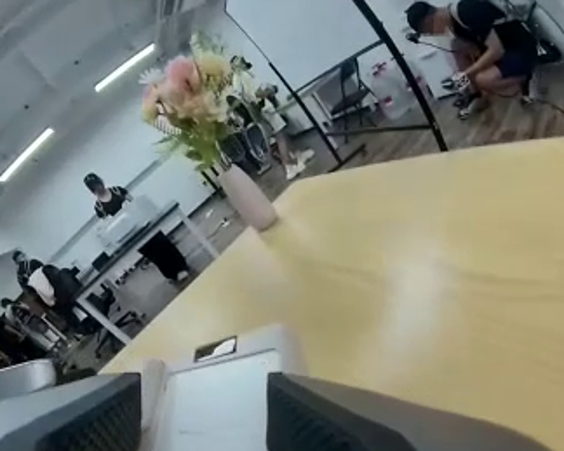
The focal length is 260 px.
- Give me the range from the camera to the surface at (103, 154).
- 4.4m
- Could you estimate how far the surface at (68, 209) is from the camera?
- 4.2m
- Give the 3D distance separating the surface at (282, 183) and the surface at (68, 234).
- 4.4m
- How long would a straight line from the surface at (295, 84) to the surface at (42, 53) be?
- 3.4m
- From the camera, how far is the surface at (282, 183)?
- 3.3m
